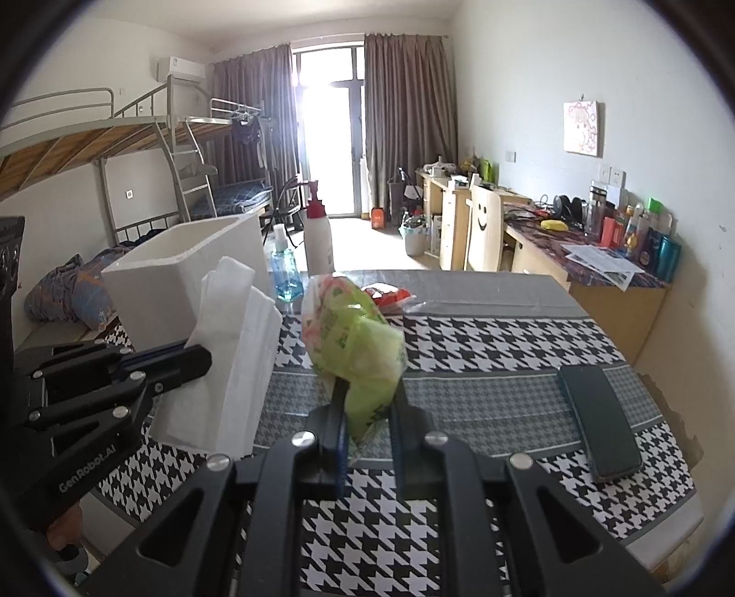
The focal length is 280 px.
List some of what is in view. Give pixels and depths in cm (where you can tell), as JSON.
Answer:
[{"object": "red packet", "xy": [388, 293], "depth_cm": 41.4}, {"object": "dark phone", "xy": [600, 420]}, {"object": "black-and-white houndstooth cloth", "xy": [483, 340], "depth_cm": 35.3}]

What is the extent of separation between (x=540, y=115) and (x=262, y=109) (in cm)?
327.1

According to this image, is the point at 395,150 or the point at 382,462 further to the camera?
the point at 395,150

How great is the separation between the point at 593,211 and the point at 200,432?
1.256 meters

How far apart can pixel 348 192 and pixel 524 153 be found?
2575 millimetres

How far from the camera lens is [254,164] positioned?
3226 millimetres

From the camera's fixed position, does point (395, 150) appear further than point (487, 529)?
Yes

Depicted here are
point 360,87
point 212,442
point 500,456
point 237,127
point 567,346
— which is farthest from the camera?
point 360,87

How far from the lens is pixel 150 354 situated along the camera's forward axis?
118mm

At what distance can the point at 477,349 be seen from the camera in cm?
33.8

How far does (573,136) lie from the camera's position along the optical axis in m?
0.929

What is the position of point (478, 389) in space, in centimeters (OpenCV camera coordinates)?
(12.0, 8.3, 28.2)

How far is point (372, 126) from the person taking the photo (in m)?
2.983

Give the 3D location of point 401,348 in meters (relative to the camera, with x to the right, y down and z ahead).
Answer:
(0.013, 0.013, 0.105)

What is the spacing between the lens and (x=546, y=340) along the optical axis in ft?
1.123

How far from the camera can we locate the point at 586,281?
0.519 meters

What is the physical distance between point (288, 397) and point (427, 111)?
378.0cm

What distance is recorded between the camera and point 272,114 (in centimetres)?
285.2
